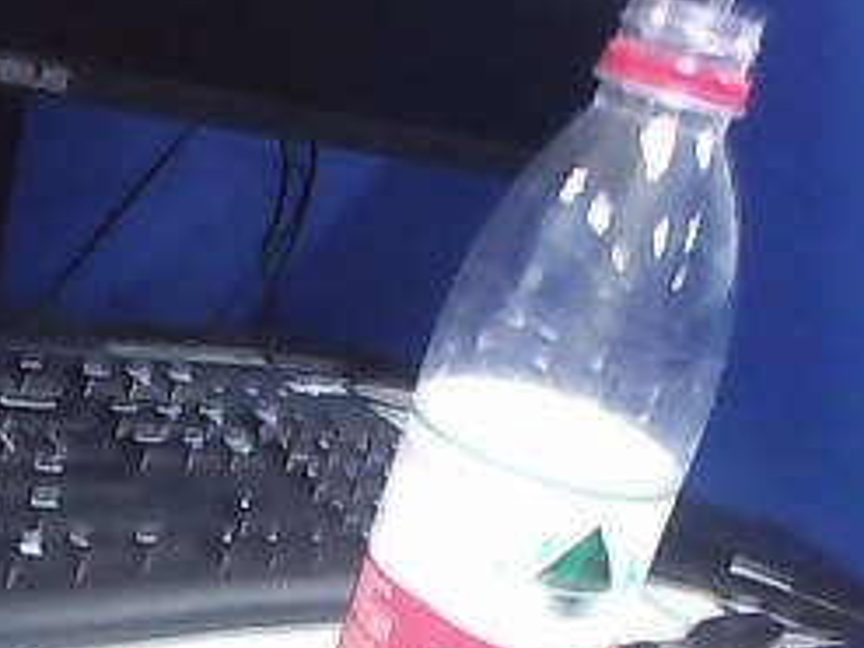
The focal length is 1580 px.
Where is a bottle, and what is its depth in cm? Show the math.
Location: (578, 352)
Endpoints: (429, 355), (691, 454)
Apparent size = √((691 − 429)² + (454 − 355)²) = 280 px
Real size ≈ 6.0 cm
Distance from the camera = focal length × real size ÷ apparent size = 1580 × 6.0 ÷ 280 = 33.9 cm
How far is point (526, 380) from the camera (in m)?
0.331
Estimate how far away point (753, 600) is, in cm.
64.6
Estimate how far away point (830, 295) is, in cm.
85.1
